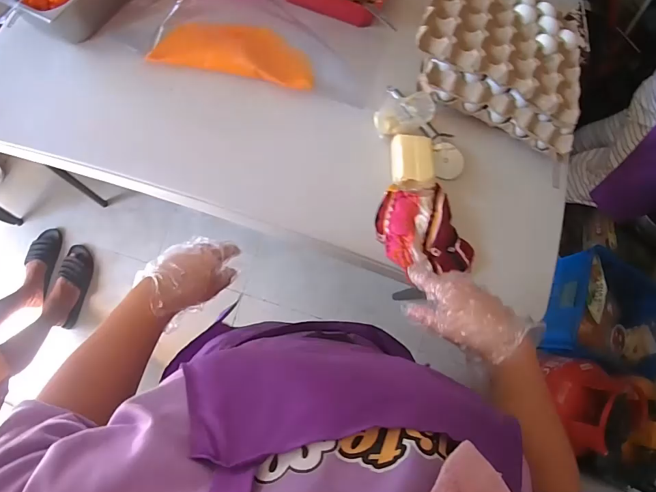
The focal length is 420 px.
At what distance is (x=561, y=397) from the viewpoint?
99.7 centimetres

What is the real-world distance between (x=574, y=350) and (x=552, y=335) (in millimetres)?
110

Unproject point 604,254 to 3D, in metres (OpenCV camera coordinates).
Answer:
(1.014, -0.005, 1.287)

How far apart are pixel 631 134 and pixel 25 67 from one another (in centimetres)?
143.6

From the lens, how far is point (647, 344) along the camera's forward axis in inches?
50.27

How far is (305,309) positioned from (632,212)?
1.225 metres

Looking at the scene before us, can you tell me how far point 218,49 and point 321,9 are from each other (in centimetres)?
22.3

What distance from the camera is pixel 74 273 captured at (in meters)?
1.196

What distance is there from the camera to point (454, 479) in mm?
158

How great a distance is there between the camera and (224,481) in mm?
165

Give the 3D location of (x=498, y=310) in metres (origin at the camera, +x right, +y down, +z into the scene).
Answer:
(0.178, 0.062, 0.407)

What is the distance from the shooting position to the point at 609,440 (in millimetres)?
897

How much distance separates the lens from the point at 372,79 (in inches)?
27.12

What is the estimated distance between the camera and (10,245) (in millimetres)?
1214

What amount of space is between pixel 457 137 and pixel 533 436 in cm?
49.0

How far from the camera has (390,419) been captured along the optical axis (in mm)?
203

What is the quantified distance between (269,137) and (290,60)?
13.3 centimetres

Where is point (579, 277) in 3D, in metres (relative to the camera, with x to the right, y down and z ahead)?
(0.864, 0.079, 1.243)
